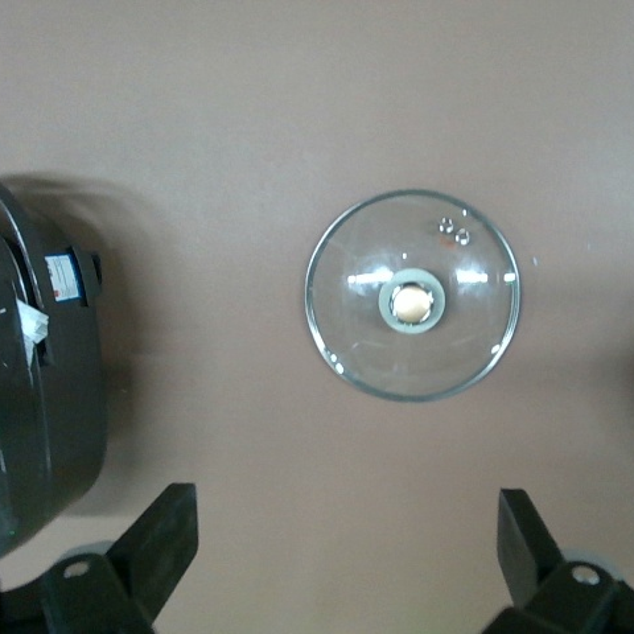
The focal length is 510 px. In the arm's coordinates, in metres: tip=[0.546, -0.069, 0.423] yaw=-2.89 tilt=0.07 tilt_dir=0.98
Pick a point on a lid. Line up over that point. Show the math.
Lid: at (412, 295)
Spot straight below the gripper: (390, 327)
Gap right in the picture ≈ 0.025 m
Gap up in the picture ≈ 0.041 m
Picture right, in the arm's axes = (cos(yaw), sin(yaw)) = (cos(-2.89), sin(-2.89)) = (-0.969, -0.249)
Picture up, in the arm's axes = (-sin(yaw), cos(yaw)) = (0.249, -0.969)
Move = gap right × picture right + gap up × picture up = 0.025 × (-0.969, -0.249) + 0.041 × (0.249, -0.969) = (-0.014, -0.046) m
Target = tip + move = (0.546, -0.069) + (-0.014, -0.046) = (0.532, -0.115) m
Distance to move = √((-0.014)² + (-0.046)²) = 0.048 m
Lined up already (within 0.02 m)? 0.048 ≥ 0.02, so no
